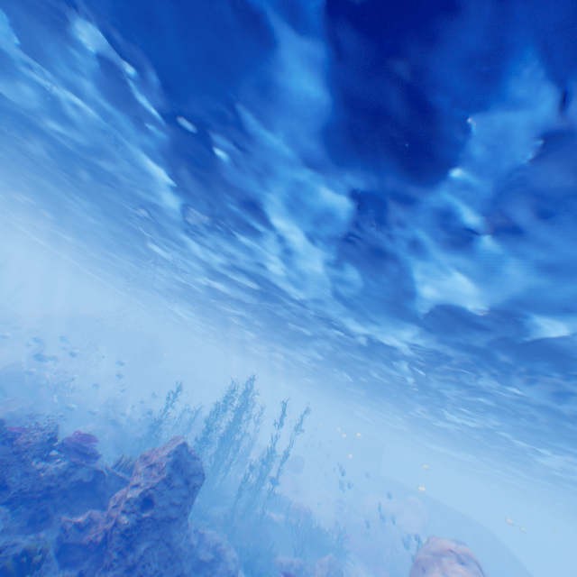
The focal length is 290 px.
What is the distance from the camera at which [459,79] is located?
197 inches

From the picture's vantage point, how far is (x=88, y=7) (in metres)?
6.82

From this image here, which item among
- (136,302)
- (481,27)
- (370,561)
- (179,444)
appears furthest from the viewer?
(136,302)

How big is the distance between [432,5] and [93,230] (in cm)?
2482

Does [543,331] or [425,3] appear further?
[543,331]

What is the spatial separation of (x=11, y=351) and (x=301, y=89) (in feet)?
128

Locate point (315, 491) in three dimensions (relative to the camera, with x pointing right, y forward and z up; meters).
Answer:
(2.97, 32.22, -22.70)

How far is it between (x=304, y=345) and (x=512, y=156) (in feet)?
67.2

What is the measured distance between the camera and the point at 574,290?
25.4 feet

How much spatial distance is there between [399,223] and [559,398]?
40.6 feet

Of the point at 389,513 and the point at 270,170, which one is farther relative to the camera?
the point at 389,513

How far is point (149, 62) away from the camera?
7391 mm

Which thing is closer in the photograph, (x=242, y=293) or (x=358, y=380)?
(x=242, y=293)

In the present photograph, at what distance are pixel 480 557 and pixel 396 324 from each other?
34573mm

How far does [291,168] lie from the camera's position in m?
8.34

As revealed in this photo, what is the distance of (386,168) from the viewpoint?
7.05 m

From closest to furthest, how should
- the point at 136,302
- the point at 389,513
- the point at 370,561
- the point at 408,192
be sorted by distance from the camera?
the point at 408,192 < the point at 370,561 < the point at 389,513 < the point at 136,302

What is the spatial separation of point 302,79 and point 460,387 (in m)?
18.2

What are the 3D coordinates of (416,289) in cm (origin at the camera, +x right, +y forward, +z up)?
(480, 1077, -5)

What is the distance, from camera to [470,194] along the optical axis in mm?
6695

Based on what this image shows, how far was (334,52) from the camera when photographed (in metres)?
5.46

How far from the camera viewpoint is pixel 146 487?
8.33 m

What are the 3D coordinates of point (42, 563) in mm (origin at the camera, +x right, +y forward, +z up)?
(-5914, 6945, -6609)
